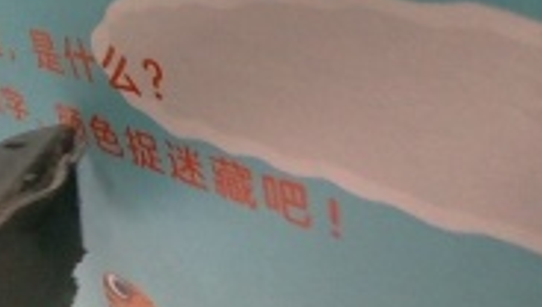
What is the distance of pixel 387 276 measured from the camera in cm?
9.3

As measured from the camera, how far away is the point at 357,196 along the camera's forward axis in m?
0.089

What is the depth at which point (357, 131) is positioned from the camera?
84 mm

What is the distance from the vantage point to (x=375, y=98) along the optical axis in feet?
0.263

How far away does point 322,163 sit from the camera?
0.089 metres

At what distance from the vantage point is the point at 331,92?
83 millimetres
